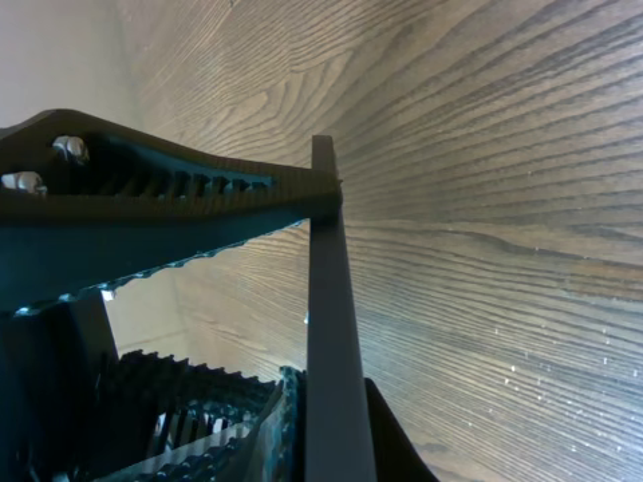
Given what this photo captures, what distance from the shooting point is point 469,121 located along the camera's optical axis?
233mm

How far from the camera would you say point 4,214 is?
0.072 metres

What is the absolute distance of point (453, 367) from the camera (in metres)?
0.285

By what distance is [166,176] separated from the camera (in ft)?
0.354

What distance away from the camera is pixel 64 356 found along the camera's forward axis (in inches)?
5.16

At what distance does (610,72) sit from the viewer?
173 mm

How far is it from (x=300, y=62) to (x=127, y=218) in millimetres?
303

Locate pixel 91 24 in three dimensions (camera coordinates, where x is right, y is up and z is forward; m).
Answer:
(-0.397, 0.375, 0.765)

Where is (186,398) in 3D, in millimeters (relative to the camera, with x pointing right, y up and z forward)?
(-46, -54, 150)

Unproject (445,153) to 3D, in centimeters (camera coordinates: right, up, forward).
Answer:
(7.3, 5.1, 25.1)

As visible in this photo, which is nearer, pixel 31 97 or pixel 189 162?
pixel 189 162

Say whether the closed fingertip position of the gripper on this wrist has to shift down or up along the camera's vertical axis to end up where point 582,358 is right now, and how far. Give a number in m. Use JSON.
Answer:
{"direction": "down", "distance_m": 0.024}

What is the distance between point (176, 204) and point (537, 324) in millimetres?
207

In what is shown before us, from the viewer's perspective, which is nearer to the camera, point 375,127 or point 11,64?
point 375,127

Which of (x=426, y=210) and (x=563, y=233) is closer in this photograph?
(x=563, y=233)

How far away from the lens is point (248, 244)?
1.679ft

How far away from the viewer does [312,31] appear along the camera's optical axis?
1.071 ft

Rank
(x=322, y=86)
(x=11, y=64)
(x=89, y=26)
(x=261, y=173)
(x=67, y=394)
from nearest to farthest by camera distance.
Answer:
(x=261, y=173) → (x=67, y=394) → (x=322, y=86) → (x=11, y=64) → (x=89, y=26)

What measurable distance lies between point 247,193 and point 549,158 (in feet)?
0.548

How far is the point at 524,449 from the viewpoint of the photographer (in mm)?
251

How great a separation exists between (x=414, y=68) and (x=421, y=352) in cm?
19.1

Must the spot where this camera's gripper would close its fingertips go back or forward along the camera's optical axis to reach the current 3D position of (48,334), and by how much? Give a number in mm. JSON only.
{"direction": "forward", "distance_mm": 29}

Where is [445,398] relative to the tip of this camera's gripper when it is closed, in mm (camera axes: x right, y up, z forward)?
(82, -75, 203)

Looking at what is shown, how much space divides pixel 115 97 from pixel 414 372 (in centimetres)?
73.1

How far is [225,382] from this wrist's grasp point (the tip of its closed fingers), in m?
0.073

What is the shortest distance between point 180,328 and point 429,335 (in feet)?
2.224

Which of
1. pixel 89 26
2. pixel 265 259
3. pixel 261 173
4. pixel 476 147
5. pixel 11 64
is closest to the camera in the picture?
pixel 261 173
